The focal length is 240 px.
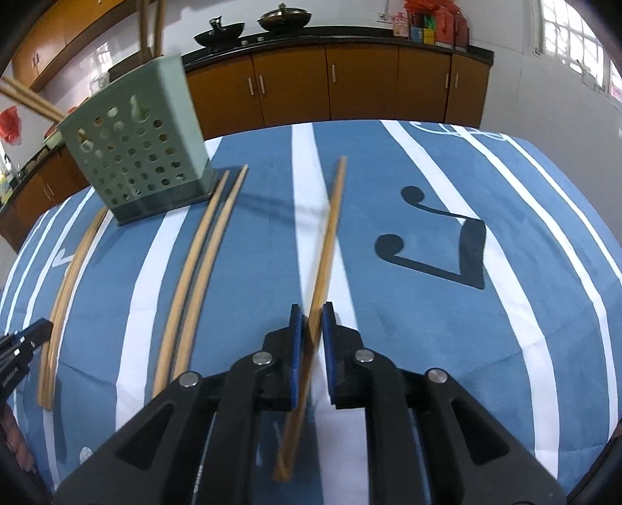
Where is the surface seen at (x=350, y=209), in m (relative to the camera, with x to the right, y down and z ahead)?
(0.032, -0.035, 0.186)

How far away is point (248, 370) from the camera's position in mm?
70

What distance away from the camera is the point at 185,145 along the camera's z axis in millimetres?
168

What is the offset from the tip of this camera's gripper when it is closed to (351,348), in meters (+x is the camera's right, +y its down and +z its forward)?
(0.015, 0.000, -0.043)

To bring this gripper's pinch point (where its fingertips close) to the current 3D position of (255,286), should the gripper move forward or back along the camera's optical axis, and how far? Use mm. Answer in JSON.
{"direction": "forward", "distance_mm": 19}

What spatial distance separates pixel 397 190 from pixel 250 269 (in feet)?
0.467

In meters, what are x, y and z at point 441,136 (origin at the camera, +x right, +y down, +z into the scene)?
(0.193, -0.171, 0.280)

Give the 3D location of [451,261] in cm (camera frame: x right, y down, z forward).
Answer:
(9.9, 0.5, 14.7)

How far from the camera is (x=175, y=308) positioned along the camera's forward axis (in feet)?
0.446

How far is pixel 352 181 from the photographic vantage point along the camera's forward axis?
211 millimetres

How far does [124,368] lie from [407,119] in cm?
165.6

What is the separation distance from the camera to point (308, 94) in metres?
1.099

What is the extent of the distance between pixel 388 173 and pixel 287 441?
230 mm

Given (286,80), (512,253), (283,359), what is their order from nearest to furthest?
(283,359)
(512,253)
(286,80)

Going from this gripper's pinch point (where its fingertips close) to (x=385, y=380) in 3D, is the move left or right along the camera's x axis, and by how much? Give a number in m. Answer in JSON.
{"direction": "right", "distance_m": 0.023}

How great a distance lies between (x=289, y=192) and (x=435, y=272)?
137 mm

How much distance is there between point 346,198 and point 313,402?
155 millimetres

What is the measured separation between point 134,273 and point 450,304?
23.9 centimetres

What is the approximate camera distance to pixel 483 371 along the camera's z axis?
0.318 feet

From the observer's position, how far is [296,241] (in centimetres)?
16.9

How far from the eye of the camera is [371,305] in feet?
0.437

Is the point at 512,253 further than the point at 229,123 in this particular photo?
No

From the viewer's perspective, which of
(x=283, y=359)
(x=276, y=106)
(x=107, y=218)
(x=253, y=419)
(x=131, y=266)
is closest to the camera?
(x=253, y=419)

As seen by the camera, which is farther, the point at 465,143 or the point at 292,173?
the point at 465,143

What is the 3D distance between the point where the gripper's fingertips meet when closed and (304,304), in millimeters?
11

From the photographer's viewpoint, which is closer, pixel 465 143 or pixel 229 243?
pixel 229 243

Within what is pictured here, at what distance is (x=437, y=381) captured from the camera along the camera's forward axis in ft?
0.201
